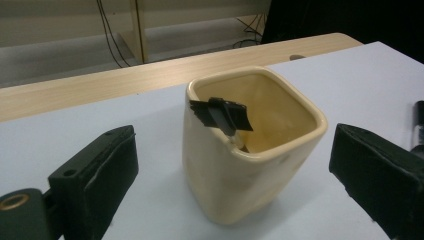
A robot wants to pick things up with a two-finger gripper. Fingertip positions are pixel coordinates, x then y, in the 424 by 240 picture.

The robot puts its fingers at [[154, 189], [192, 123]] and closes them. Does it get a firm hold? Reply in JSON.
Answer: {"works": false, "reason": "finger_hits_object"}

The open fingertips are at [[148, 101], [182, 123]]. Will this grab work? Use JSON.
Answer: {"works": false, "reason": "finger_hits_object"}

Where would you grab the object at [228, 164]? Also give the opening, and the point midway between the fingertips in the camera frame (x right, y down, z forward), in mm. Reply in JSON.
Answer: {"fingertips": [[183, 98], [220, 117]], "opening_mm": 36, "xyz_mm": [-9, -11, 182]}

